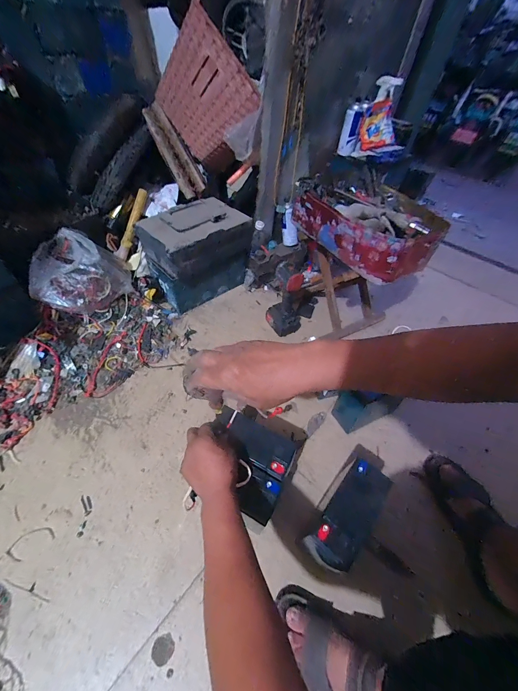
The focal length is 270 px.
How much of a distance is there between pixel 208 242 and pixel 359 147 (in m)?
0.717

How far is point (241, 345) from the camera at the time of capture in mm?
356

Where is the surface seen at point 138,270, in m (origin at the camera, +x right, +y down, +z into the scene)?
(-0.444, -0.276, 0.997)

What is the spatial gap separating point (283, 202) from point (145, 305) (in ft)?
2.067

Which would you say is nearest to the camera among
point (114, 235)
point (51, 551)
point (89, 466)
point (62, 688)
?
point (62, 688)

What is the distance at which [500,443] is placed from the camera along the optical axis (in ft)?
2.395

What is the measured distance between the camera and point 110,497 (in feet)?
2.006

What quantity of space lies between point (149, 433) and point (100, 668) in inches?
15.88

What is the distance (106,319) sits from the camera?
2.994 ft

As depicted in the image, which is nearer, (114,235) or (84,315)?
(84,315)

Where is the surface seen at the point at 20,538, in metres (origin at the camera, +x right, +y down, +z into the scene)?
(-0.488, 0.395, 0.555)

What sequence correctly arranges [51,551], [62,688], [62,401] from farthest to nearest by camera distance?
[62,401] > [51,551] > [62,688]

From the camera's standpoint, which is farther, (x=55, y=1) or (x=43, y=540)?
(x=55, y=1)

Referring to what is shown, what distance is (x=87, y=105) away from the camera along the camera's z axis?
2.995ft

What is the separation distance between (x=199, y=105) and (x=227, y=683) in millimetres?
1175

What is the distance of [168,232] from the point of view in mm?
802

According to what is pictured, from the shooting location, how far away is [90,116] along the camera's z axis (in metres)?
0.928

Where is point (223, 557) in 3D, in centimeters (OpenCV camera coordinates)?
(-4.3, 25.8, 33.1)

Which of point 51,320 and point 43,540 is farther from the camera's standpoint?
point 51,320

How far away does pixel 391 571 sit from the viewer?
1.841 feet

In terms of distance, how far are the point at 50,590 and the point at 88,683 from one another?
0.523 ft

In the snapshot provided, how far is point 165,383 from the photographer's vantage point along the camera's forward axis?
808 millimetres

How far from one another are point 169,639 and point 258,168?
1.184 meters
